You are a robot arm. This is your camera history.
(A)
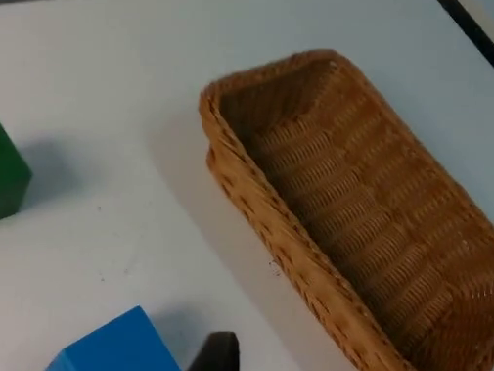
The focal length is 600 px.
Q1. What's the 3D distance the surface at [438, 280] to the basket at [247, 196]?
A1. Just about 214mm.

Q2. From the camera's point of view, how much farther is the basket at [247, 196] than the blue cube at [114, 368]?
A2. Roughly 139mm farther from the camera.

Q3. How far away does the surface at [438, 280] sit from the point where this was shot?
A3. Depth: 556mm.

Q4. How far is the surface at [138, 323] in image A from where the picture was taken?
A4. It's roughly 355mm from the lens.

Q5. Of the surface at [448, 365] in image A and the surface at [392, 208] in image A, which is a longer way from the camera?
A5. The surface at [392, 208] in image A, by depth.

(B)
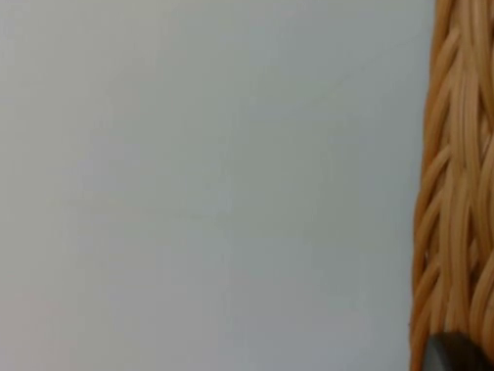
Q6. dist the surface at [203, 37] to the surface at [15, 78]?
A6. Roughly 66mm in a straight line.

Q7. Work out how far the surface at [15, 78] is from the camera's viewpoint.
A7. It's roughly 197mm from the lens.

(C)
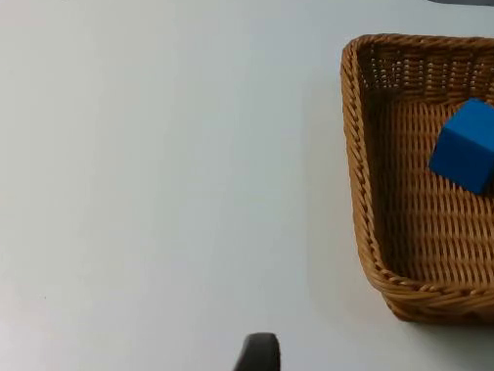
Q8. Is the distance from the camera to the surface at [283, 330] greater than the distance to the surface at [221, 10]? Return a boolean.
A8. False

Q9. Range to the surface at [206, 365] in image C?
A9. 418mm from the camera.

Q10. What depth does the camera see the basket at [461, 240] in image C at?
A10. Its depth is about 480mm.

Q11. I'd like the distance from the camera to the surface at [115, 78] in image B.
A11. It's roughly 209mm from the lens.

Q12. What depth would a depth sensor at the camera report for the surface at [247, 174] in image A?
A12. Somewhere near 448mm.

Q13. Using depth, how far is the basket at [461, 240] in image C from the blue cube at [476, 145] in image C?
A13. Roughly 78mm.

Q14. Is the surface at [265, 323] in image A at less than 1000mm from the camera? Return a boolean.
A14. True

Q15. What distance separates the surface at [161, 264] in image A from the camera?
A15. 441mm or so.

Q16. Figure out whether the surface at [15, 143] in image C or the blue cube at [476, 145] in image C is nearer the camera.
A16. That would be the blue cube at [476, 145] in image C.

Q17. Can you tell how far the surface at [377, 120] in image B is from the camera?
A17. 252mm.

